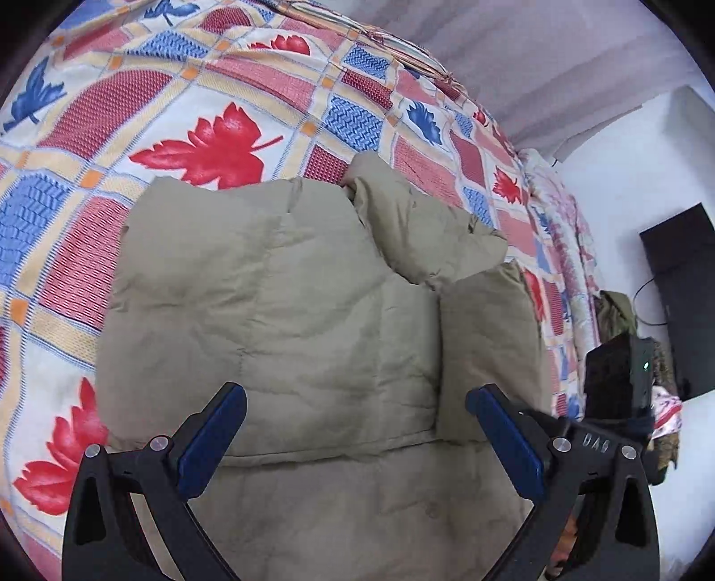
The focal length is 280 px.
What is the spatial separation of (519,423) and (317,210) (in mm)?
207

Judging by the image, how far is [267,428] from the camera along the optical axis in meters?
0.146

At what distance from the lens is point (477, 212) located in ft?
1.534

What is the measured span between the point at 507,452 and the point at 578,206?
127.2cm

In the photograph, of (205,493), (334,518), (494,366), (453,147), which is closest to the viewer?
(205,493)

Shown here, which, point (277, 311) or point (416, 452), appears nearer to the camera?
point (277, 311)

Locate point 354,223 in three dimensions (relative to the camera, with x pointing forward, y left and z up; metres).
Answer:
(0.241, 0.005, 0.074)

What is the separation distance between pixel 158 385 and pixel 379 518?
17.8cm

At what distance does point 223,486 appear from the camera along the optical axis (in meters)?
0.122

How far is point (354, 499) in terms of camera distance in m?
0.163

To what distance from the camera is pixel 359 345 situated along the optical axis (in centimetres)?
19.9

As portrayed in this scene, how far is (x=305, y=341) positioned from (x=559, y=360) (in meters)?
0.555

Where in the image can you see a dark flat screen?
(684, 295)

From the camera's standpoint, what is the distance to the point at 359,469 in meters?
0.179

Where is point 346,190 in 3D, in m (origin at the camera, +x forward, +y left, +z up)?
(0.262, 0.014, 0.117)

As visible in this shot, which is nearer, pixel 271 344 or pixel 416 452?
pixel 271 344

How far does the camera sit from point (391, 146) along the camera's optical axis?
0.372 m

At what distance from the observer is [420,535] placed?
173 millimetres
